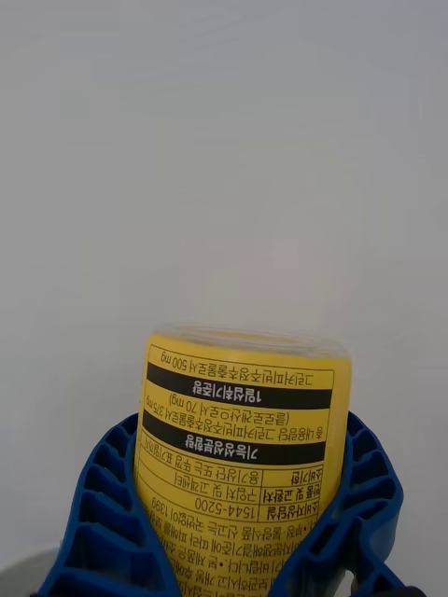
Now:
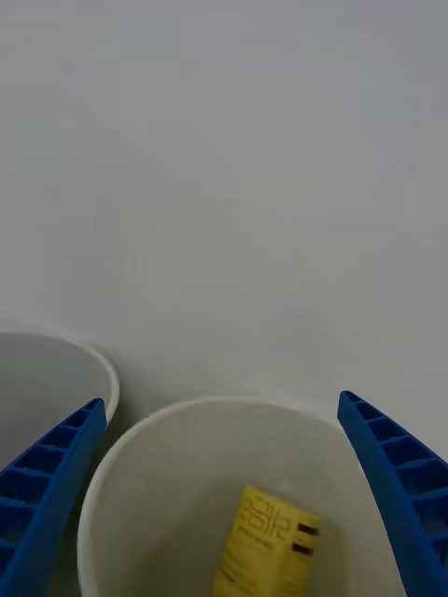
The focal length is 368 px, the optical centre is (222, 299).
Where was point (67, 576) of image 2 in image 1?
out of view
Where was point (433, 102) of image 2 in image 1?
out of view
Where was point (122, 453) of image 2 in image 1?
out of view
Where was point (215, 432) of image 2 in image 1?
out of view
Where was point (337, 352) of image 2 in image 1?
out of view
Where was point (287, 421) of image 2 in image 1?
out of view
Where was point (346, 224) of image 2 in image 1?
out of view
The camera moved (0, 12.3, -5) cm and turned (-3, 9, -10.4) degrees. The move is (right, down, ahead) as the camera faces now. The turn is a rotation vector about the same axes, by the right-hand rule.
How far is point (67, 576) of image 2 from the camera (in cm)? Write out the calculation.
In image 1: out of view, so can't triangulate
Estimated depth ≈ 28.7 cm
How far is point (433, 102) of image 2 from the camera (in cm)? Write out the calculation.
In image 1: out of view, so can't triangulate
Estimated depth ≈ 21.6 cm
